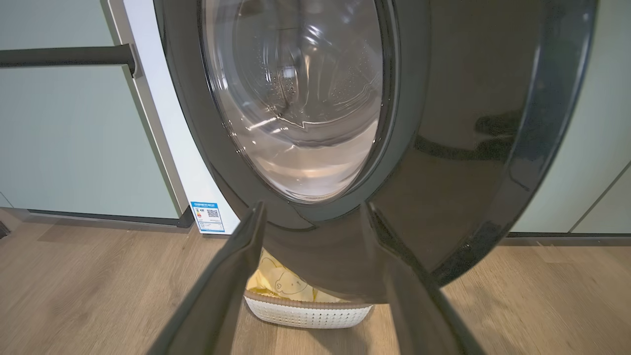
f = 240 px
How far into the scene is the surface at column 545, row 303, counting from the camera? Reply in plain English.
The surface at column 545, row 303 appears at a camera distance of 0.573 meters.
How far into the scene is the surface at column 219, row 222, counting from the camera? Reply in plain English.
The surface at column 219, row 222 appears at a camera distance of 0.649 meters.
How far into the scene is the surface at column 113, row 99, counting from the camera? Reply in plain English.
The surface at column 113, row 99 appears at a camera distance of 0.444 meters.
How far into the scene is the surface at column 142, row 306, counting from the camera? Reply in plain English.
The surface at column 142, row 306 appears at a camera distance of 0.548 meters.
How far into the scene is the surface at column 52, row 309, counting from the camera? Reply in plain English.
The surface at column 52, row 309 appears at a camera distance of 0.530 meters.
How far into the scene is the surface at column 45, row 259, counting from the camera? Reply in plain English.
The surface at column 45, row 259 appears at a camera distance of 0.638 meters.
